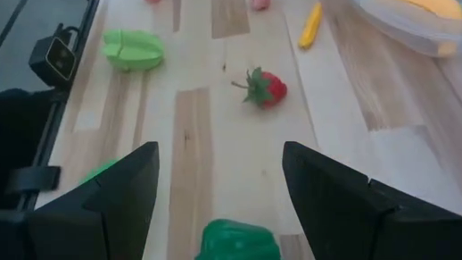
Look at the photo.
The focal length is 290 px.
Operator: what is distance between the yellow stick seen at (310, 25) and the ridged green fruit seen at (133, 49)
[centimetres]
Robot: approx 20.2 centimetres
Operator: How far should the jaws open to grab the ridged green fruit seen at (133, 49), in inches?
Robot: 1.8 inches wide.
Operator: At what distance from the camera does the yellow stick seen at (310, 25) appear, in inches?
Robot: Roughly 12.6 inches.
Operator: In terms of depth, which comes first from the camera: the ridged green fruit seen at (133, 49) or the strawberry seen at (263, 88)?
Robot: Closer: the strawberry
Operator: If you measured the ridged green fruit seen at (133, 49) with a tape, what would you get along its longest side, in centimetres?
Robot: Roughly 7.2 centimetres at its longest.
